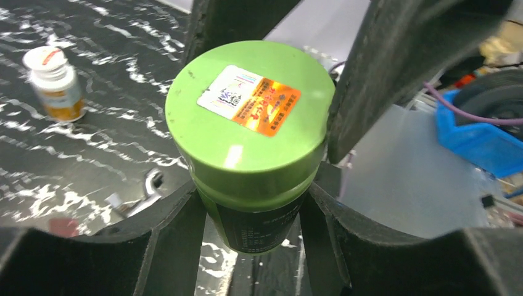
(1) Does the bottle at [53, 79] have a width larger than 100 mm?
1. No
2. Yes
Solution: 1
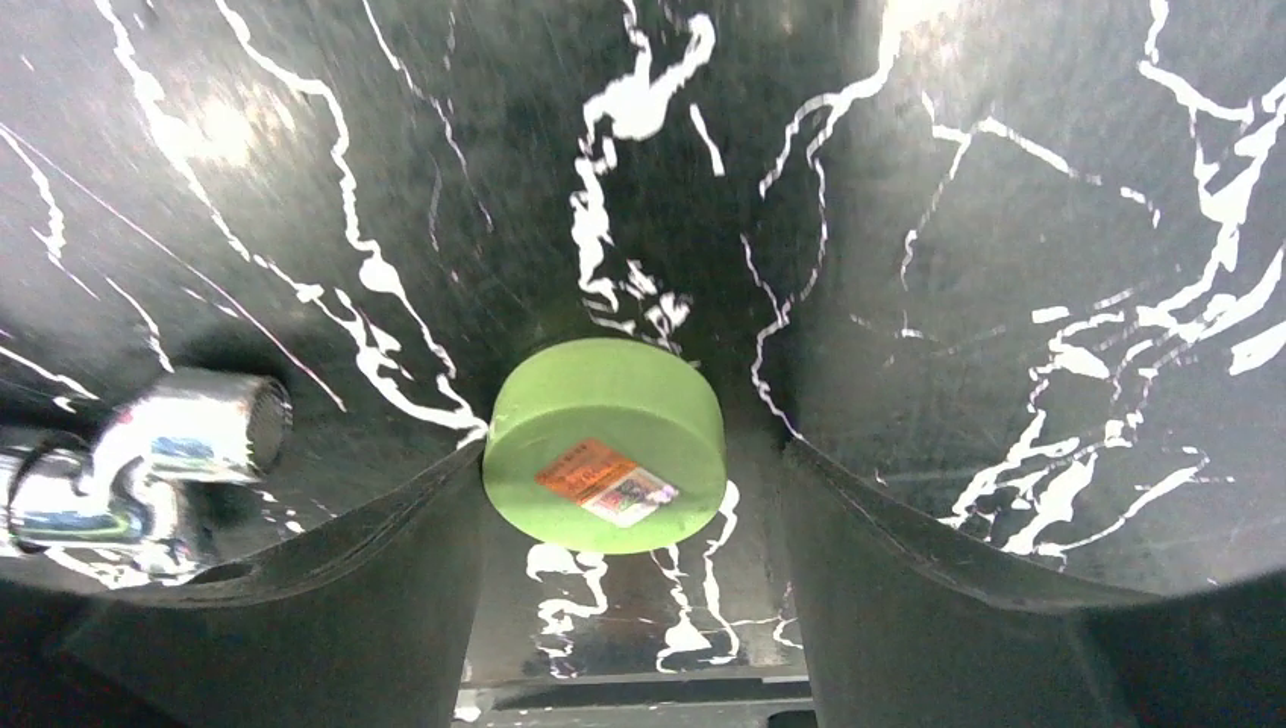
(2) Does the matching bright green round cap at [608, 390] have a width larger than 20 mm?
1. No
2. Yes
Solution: 2
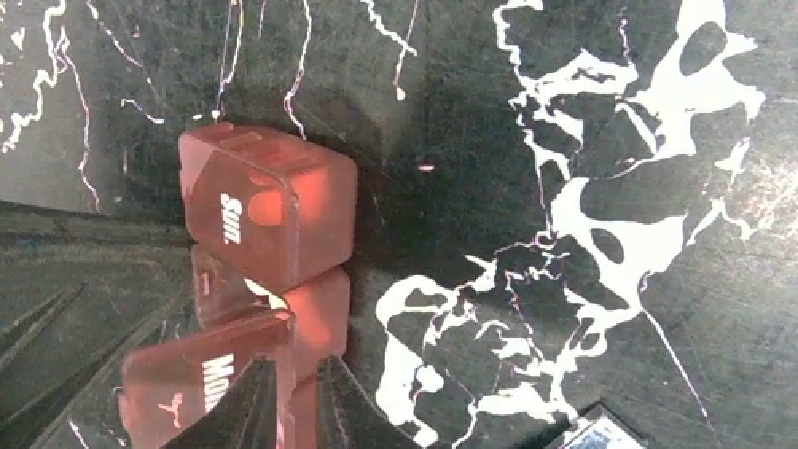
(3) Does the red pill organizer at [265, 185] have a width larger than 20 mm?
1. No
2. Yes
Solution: 2
